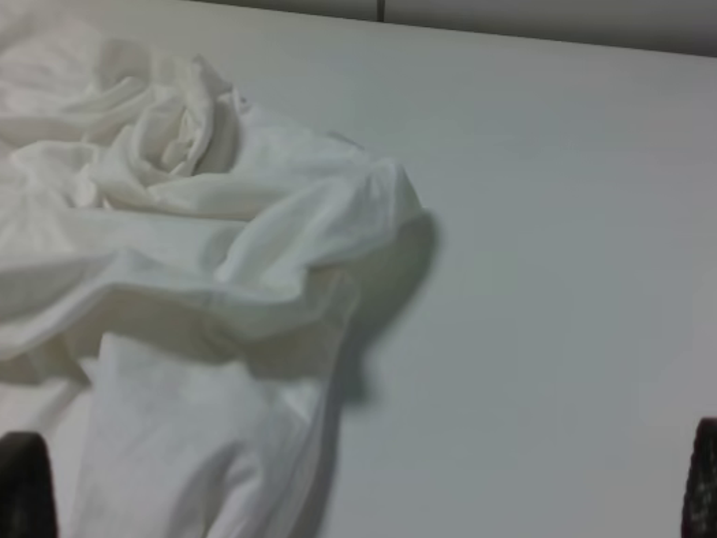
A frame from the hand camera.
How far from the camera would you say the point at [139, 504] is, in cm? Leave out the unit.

35.2

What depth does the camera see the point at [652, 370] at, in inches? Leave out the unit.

18.3

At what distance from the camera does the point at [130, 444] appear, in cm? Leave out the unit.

37.3

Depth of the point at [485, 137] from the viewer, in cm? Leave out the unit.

60.4

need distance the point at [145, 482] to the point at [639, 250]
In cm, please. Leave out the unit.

33.4

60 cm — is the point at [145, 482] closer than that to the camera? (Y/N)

Y

